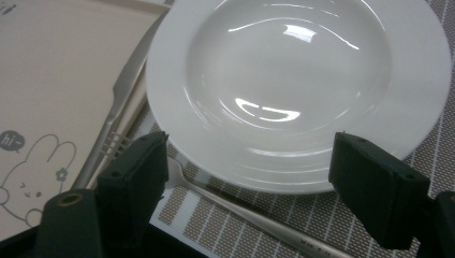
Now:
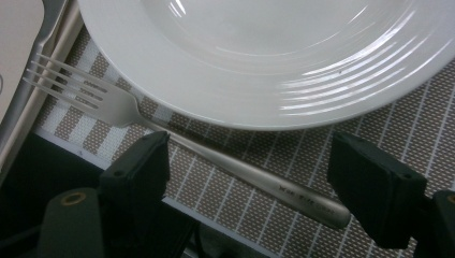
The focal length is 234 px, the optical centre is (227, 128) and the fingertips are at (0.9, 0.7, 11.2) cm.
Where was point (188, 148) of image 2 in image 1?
[224, 207]
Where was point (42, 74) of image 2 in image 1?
[110, 145]
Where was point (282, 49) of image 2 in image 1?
[295, 127]
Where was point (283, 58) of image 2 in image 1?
[296, 134]
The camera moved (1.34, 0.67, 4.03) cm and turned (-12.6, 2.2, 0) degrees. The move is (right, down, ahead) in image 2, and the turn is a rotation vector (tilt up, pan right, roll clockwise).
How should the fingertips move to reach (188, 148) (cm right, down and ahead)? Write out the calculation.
Same point in image 1: (224, 207)
Lens distortion: small
Corrected for the turn = (224, 207) rotated by (12.6, -2.2, 0) degrees = (215, 153)
Shift in x = 215 - 188 = 27 px
Pixels from centre = 215 - 227 = -12 px
Depth = (focal length * move right - pixels from centre * move ahead) / shift = (234 * 1.34 - (-12) * 4.03) / 27 = (313.56 - (-48.36)) / 27 = 361.92 / 27 = 13.4 cm
Right of the camera = (x - centre x) * depth / focal length = (188 - 227) * 13.4 / 234 = -2.2 cm
Down from the camera = (y - centre y) * depth / focal length = (148 - 128) * 13.4 / 234 = 1.1 cm
From the fingertips = (right, down, depth) - fingertips = (-2.2, 1.1, 13.4) - (0.9, 0.7, 11.2) = (-3.1, 0.4, 2.2) cm
Is that point where the fingertips would close? no
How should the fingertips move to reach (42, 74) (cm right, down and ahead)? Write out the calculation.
Same point in image 1: (110, 145)
Lens distortion: small
Corrected for the turn = (110, 145) rotated by (12.6, -2.2, 0) degrees = (97, 93)
Shift in x = 97 - 42 = 55 px
Pixels from centre = 97 - 227 = -130 px
Depth = (focal length * move right - pixels from centre * move ahead) / shift = (234 * 1.34 - (-130) * 4.03) / 55 = (313.56 - (-523.9)) / 55 = 837.46 / 55 = 15.2 cm
Right of the camera = (x - centre x) * depth / focal length = (42 - 227) * 15.2 / 234 = -12.0 cm
Down from the camera = (y - centre y) * depth / focal length = (74 - 128) * 15.2 / 234 = -3.5 cm
From the fingertips = (right, down, depth) - fingertips = (-12.0, -3.5, 15.2) - (0.9, 0.7, 11.2) = (-12.9, -4.2, 4.0) cm
Is that point where the fingertips would close? no
